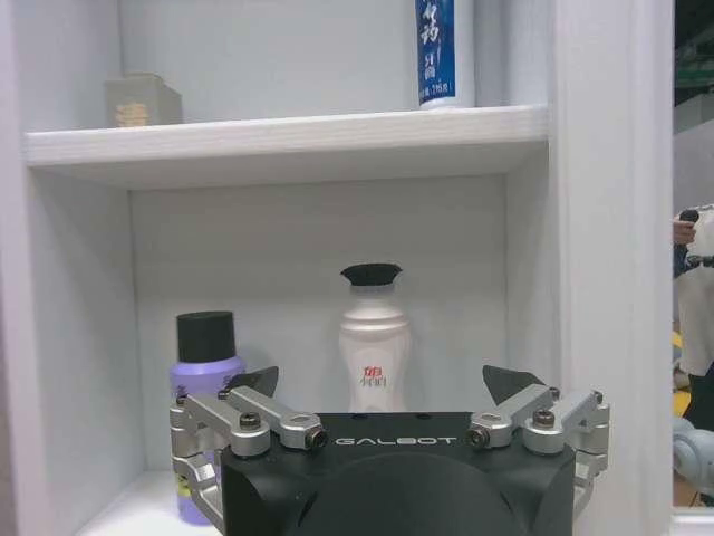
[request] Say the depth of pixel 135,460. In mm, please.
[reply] 305 millimeters
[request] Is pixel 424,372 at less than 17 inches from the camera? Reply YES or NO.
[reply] YES
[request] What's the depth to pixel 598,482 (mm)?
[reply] 191 millimeters
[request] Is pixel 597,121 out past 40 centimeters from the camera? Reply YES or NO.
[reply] NO
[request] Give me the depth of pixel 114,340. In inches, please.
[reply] 11.3 inches
